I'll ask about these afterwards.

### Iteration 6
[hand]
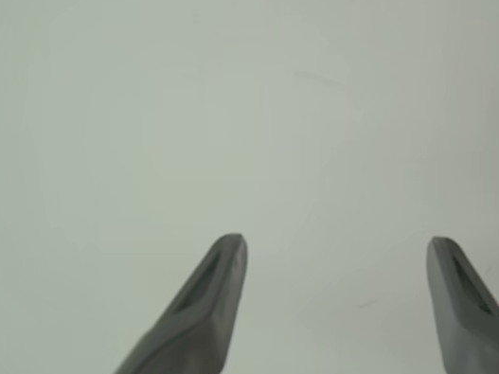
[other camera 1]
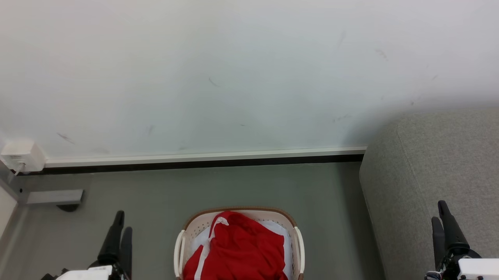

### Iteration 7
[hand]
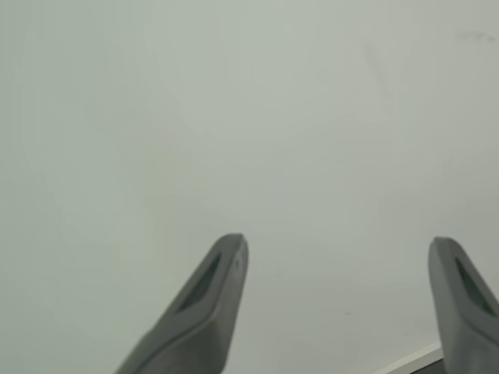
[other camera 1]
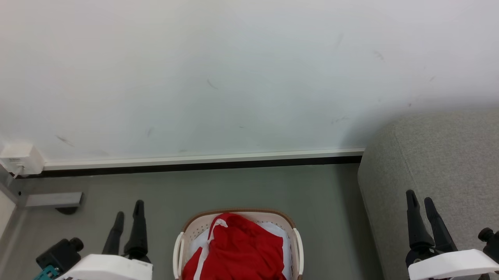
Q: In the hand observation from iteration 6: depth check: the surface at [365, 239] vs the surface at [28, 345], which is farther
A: the surface at [28, 345]
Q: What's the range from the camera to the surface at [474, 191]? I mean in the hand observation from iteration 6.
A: It's about 57.1 centimeters away.
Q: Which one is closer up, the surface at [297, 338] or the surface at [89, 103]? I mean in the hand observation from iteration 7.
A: The nearer one is the surface at [89, 103].
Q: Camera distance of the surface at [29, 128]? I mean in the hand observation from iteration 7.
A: Looks like 64.9 centimeters.
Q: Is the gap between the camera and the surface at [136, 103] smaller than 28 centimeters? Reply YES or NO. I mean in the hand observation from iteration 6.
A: NO
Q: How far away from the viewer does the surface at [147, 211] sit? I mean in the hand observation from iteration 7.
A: The depth is 66.7 centimeters.
